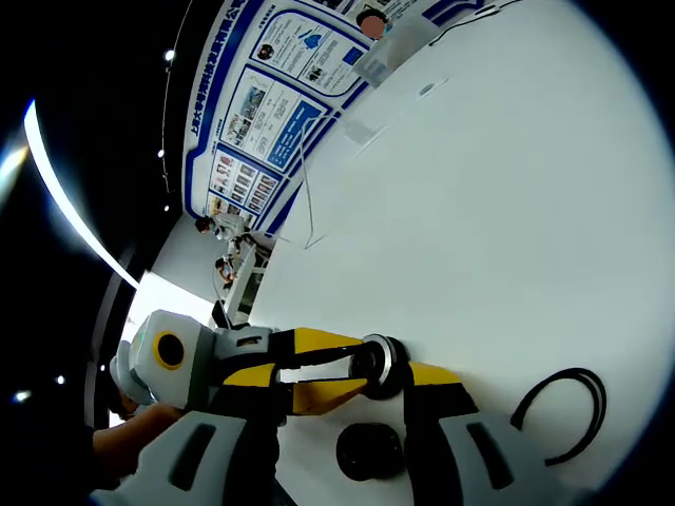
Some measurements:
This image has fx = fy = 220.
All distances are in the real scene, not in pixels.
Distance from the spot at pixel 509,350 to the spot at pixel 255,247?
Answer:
Looks like 231.6 cm.
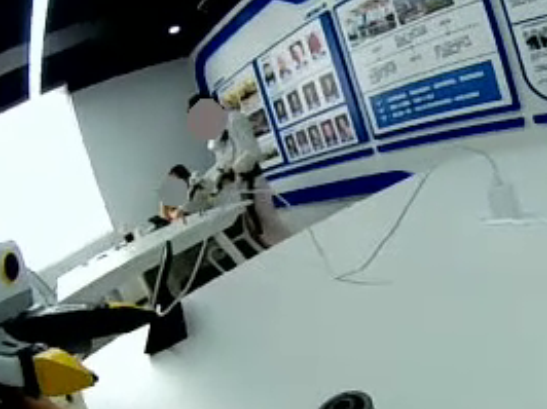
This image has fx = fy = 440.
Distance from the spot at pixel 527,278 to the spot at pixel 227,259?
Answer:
Looks like 216.9 cm.
